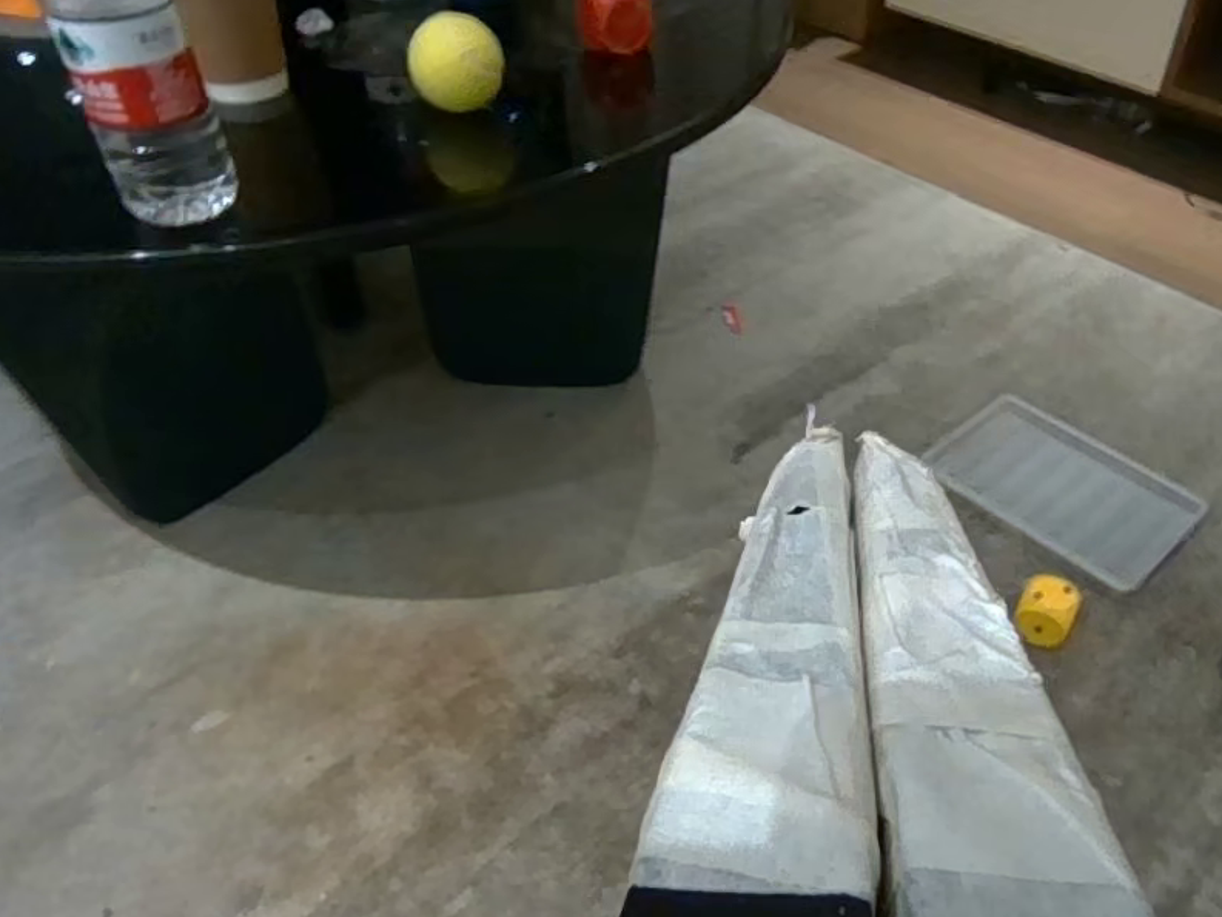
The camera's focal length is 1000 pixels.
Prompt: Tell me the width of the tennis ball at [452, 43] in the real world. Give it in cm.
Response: 6.5 cm

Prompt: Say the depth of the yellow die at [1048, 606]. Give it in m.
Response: 0.913 m

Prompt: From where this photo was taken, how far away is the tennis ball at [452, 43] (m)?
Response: 0.680 m

